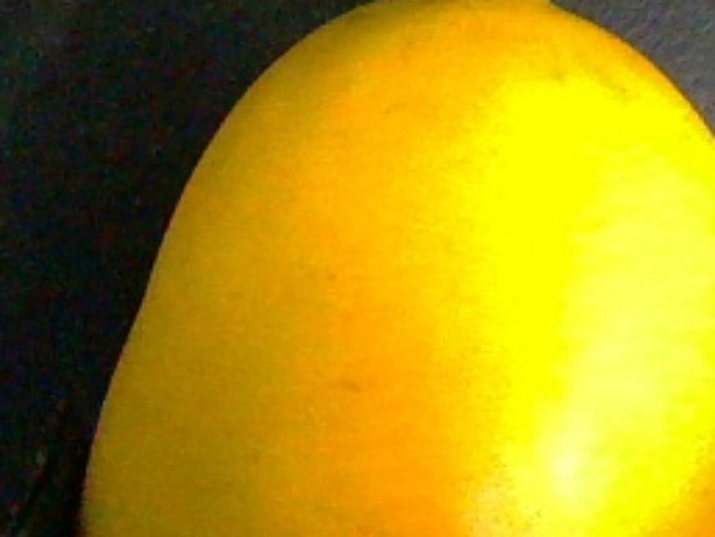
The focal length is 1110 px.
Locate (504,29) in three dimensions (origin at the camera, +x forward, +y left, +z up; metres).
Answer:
(0.081, -0.011, 0.018)

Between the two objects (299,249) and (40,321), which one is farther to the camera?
(40,321)

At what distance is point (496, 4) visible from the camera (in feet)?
0.275

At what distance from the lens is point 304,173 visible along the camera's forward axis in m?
0.077

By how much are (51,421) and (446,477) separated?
0.113 ft

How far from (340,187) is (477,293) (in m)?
0.012

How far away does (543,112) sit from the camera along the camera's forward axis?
0.254ft

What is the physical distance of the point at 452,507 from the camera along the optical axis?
71 mm

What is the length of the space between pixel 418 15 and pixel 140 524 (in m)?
0.042

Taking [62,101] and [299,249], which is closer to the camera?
[299,249]

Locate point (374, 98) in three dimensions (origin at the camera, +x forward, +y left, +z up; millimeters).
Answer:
(78, -1, 12)

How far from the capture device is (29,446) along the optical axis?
85mm

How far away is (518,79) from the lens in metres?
0.078

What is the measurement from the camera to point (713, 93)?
127mm

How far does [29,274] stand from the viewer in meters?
0.123

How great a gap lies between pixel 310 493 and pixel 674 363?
26 millimetres

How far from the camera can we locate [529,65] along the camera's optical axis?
79mm

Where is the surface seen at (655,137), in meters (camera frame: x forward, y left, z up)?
(0.081, -0.022, 0.010)
